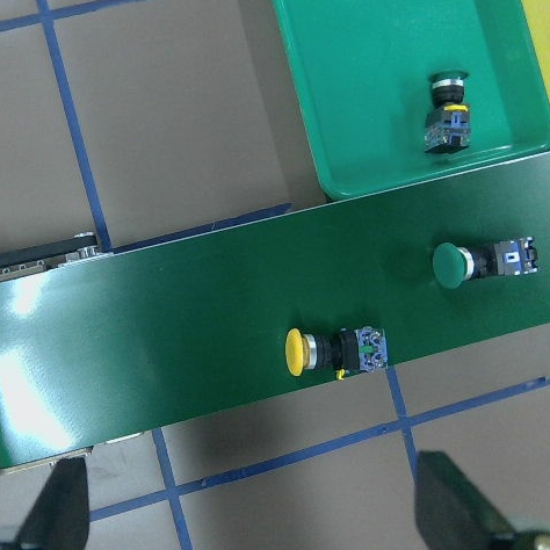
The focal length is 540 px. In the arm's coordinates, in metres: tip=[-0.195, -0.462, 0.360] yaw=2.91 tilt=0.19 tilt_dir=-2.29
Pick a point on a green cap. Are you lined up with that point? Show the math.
Green cap: at (450, 265)
Where the gripper would land: (192, 362)
Offset right in the picture ≈ 0.215 m
Offset up in the picture ≈ 0.076 m
Picture right, in the arm's axes = (cos(yaw), sin(yaw)) = (cos(2.91), sin(2.91)) = (-0.973, 0.230)
Picture up, in the arm's axes = (-sin(yaw), cos(yaw)) = (-0.230, -0.973)
Move = offset right × picture right + offset up × picture up = 0.215 × (-0.973, 0.230) + 0.076 × (-0.230, -0.973) = (-0.227, -0.024) m
Goal = tip + move = (-0.195, -0.462) + (-0.227, -0.024) = (-0.422, -0.486) m
Distance to move = √((-0.227)² + (-0.024)²) = 0.228 m
Lined up (within 0.02 m)? 0.228 ≥ 0.02, so no
